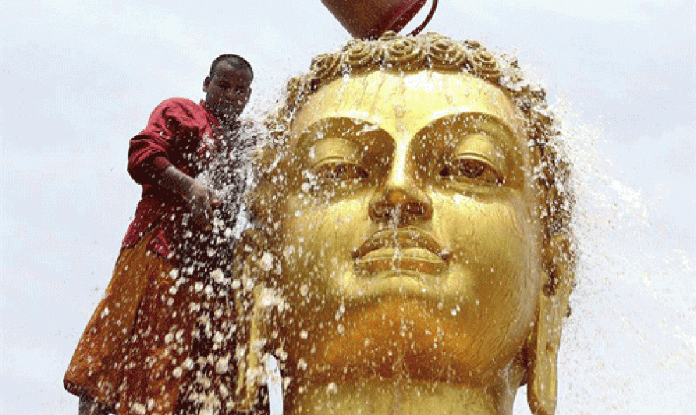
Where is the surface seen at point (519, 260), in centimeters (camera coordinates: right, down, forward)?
(79, 24, 523)

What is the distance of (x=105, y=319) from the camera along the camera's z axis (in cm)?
550

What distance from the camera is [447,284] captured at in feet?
16.3

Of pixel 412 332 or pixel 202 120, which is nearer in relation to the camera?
pixel 412 332

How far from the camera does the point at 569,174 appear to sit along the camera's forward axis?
19.4 feet

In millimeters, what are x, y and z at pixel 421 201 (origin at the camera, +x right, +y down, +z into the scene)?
(327, -25, 5027)

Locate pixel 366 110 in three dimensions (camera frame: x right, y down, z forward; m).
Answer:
(0.09, -0.46, 5.41)

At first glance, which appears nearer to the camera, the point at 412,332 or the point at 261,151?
the point at 412,332

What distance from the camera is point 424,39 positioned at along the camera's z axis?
5.83m

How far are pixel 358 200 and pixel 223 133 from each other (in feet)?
3.34

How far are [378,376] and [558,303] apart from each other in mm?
1169

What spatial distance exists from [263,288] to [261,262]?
0.14 m

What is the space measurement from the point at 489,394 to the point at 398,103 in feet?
4.73

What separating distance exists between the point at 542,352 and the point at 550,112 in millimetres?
1282

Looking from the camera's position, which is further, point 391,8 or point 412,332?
point 391,8

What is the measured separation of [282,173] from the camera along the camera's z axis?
18.6ft

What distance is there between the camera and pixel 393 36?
5.99 meters

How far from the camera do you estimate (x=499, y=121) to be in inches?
212

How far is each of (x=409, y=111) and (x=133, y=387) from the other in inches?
72.9

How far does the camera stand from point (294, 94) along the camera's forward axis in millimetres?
5965

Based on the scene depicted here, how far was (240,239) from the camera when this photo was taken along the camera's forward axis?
5.82 m
